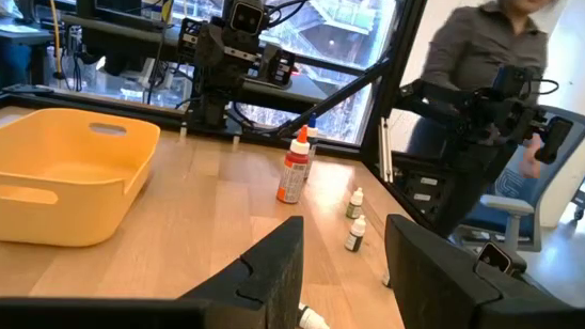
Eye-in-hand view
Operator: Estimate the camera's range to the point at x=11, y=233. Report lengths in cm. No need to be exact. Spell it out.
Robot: Thirty-two centimetres
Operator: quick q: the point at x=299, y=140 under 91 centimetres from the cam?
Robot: Yes
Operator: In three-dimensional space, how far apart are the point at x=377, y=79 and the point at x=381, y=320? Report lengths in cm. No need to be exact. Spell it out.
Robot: Fifty-seven centimetres
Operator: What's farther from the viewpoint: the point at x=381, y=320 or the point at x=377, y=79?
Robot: The point at x=377, y=79
